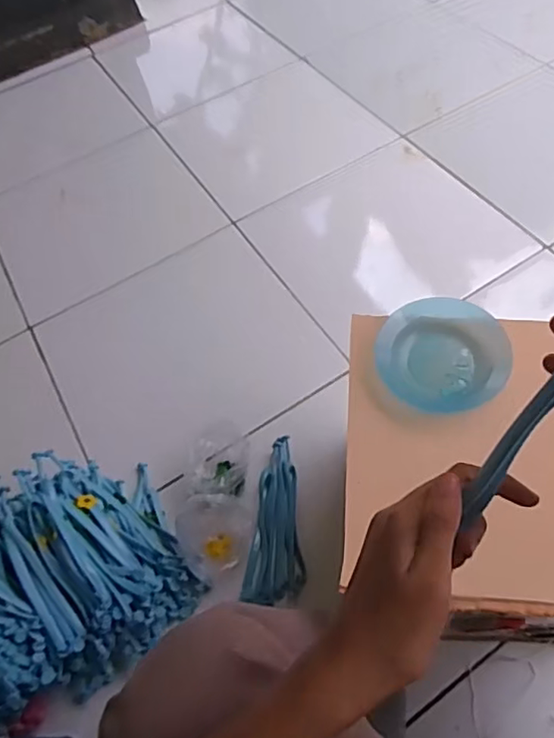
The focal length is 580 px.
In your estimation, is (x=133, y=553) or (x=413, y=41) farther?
(x=413, y=41)

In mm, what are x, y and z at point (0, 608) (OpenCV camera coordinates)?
(-287, 250, 665)

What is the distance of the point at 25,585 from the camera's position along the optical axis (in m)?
0.673

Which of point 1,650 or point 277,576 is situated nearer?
point 1,650

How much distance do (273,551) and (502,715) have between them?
0.303 meters

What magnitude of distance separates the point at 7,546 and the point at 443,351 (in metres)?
0.519

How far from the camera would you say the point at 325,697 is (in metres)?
0.265

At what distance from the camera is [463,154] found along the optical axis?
1135 mm

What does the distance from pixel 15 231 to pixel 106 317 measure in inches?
11.35

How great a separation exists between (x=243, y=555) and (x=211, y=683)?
403 mm

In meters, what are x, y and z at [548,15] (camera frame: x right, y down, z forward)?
(0.634, -0.826, 1.240)

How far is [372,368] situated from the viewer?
1.883ft

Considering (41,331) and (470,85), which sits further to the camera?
(470,85)

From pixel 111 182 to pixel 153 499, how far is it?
0.700 metres

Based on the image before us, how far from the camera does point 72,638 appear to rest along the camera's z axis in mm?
657

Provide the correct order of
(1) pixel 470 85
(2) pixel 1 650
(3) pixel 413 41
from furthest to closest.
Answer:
(3) pixel 413 41
(1) pixel 470 85
(2) pixel 1 650

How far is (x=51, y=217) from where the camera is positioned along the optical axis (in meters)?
1.156

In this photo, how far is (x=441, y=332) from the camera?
0.565 metres

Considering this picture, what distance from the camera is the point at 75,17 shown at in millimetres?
1395

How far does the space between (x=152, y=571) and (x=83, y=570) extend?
0.080m

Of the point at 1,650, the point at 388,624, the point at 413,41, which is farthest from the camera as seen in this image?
the point at 413,41

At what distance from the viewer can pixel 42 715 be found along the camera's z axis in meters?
0.698

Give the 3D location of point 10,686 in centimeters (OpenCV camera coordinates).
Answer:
(-25.9, 31.0, 62.6)
